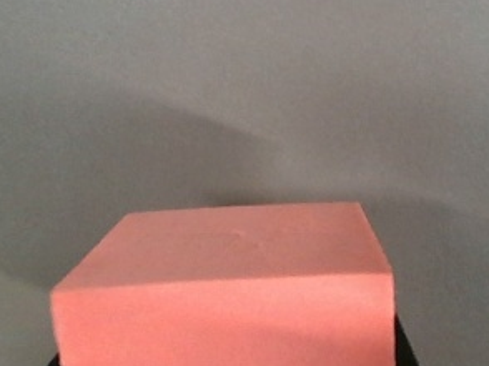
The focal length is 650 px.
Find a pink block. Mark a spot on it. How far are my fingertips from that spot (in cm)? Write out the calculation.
Where the fingertips would meet: at (244, 357), depth ≈ 16.4 cm
Pink block: at (225, 335), depth ≈ 11.6 cm
Ahead = object depth - fingertip depth = 11.6 - 16.4 = -4.8 cm
Right of the fingertips ≈ 0.0 cm
Down from the fingertips ≈ -2.2 cm
Total distance = √(ahead² + right² + down²) = √((-4.8)² + 0.0² + (-2.2)²) = 5.3 cm
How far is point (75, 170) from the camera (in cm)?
22.7
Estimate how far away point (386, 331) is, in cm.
11.7
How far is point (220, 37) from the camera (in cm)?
21.7
